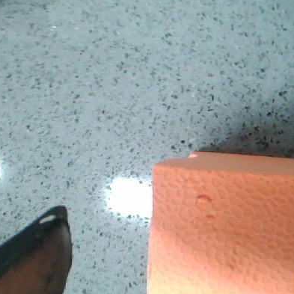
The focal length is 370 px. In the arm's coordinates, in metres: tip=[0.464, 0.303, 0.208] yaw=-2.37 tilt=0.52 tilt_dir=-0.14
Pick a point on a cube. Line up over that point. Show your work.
Cube: pixel (227, 233)
Going straight down, the gripper lands at: (222, 216)
Gap right in the picture ≈ 0.002 m
Gap up in the picture ≈ -0.006 m
Picture right, in the arm's axes = (cos(yaw), sin(yaw)) = (cos(-2.37), sin(-2.37)) = (-0.717, -0.697)
Picture up, in the arm's axes = (-sin(yaw), cos(yaw)) = (0.697, -0.717)
Move = gap right × picture right + gap up × picture up = 0.002 × (-0.717, -0.697) + (-0.006) × (0.697, -0.717) = (-0.006, 0.003) m
New position = tip + move = (0.464, 0.303) + (-0.006, 0.003) = (0.458, 0.306) m
Length of the move = √((-0.006)² + 0.003²) = 0.007 m
Lined up before the move (within 0.02 m)? 0.007 < 0.02, so yes
